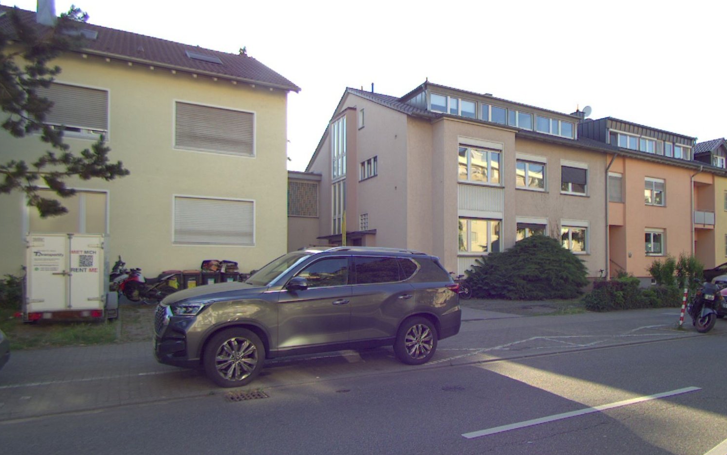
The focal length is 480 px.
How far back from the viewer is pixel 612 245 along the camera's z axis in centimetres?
2777

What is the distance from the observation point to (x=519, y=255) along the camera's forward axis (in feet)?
67.8

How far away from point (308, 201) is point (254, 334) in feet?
84.3

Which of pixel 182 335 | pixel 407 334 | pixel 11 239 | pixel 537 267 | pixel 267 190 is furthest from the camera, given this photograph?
pixel 537 267

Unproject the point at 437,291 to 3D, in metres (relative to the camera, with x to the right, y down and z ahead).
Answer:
(1.23, 1.02, 7.80)

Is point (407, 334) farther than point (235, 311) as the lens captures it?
Yes

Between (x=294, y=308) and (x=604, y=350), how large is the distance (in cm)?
564

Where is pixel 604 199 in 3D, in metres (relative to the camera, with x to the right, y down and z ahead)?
(13.76, -1.56, 26.59)

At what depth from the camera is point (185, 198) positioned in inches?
684

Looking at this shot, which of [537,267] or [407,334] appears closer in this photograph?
[407,334]

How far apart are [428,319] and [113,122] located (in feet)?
43.7

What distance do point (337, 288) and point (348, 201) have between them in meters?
18.7

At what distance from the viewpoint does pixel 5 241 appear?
1510 centimetres

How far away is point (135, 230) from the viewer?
16.6 metres

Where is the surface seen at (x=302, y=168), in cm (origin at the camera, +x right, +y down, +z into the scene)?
(-388, -367, 3220)

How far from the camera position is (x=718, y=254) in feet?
104

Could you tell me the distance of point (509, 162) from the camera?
73.5 ft

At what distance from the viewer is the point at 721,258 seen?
3195 cm

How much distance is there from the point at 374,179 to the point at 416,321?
1652cm

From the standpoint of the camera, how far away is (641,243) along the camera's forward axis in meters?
27.9

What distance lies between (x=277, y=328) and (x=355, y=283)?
52.0 inches

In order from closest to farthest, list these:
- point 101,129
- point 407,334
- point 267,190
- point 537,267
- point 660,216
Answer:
point 407,334 → point 101,129 → point 267,190 → point 537,267 → point 660,216

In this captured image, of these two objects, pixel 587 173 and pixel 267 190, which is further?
pixel 587 173
